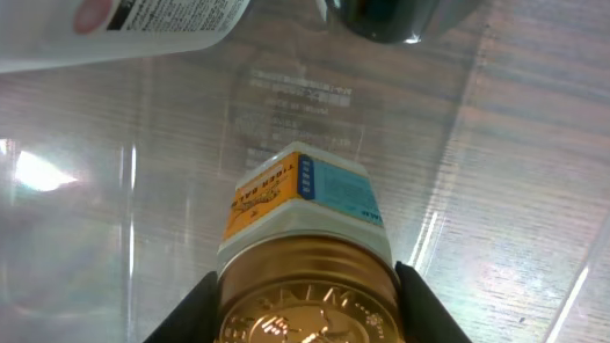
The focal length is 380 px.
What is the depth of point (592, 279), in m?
0.144
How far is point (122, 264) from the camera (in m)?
0.164
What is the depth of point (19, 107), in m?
0.147
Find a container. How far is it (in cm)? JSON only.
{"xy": [310, 312], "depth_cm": 7.3}
